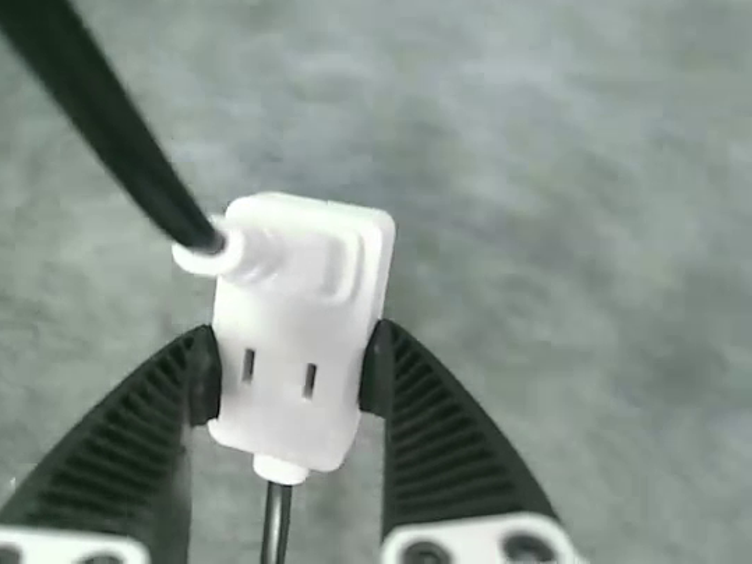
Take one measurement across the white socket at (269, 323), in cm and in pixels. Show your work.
True span ≈ 5.2 cm
Endpoints: (248, 452), (291, 196)
Apparent span = √((291 − 248)² + (452 − 196)²) = 260 px
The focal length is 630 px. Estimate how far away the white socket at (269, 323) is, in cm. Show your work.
Depth = focal length × true span ÷ apparent span = 630 × 5.2 ÷ 260 = 12.6 cm
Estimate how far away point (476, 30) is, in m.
0.133
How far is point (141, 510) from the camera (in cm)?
8.1
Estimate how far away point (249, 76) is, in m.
0.135
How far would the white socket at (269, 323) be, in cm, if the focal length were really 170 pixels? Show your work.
Depth = focal length × true span ÷ apparent span = 170 × 5.2 ÷ 260 = 3.4 cm
